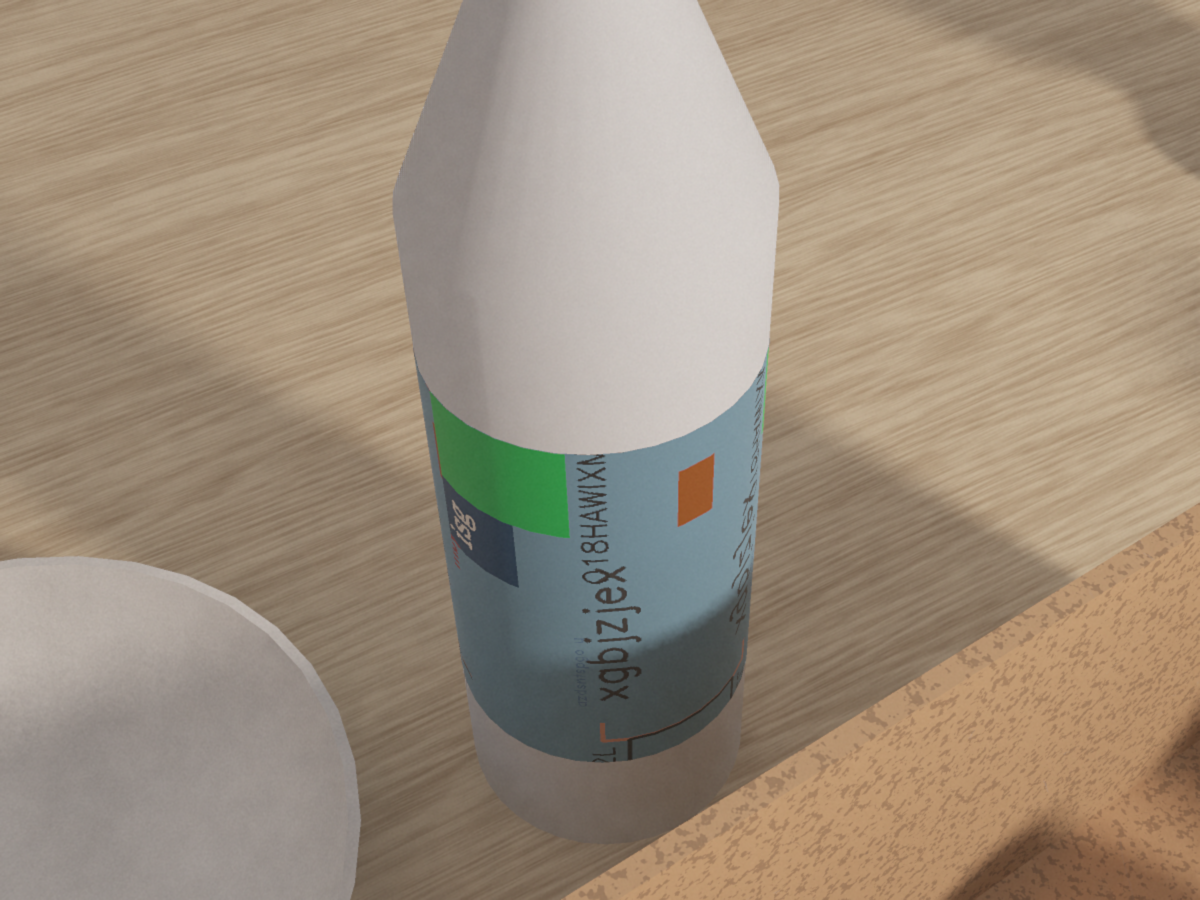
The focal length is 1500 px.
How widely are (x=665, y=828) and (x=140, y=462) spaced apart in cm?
22.4

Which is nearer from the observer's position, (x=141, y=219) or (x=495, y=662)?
(x=495, y=662)

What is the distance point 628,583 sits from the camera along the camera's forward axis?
12.75 inches

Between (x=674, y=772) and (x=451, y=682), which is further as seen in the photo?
(x=451, y=682)

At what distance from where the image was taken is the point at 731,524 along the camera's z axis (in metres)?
0.331

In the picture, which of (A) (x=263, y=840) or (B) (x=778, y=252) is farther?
(B) (x=778, y=252)

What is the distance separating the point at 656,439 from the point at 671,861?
8.0 cm

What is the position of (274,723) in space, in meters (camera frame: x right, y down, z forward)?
(-0.087, 0.073, 0.401)

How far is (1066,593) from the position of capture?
305mm

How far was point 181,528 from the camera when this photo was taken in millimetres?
485

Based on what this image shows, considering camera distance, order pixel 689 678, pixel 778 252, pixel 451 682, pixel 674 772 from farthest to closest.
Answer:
pixel 778 252 → pixel 451 682 → pixel 674 772 → pixel 689 678

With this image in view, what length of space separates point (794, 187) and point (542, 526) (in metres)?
0.330

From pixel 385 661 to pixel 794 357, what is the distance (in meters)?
0.186

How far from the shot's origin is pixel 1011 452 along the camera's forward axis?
1.637 ft

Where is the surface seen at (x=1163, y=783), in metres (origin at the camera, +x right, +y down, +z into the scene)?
(0.153, 0.090, 0.407)

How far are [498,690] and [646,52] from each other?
173 millimetres

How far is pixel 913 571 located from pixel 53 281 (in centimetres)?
34.2

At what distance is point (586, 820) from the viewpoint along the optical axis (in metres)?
0.394

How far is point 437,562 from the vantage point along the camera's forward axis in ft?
1.549

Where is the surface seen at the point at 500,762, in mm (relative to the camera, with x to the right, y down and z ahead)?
(-26, 82, 395)

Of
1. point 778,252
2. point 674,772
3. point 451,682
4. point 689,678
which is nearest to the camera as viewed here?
point 689,678

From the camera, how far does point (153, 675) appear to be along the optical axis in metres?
0.420

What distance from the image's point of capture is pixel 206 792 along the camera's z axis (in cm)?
40.6
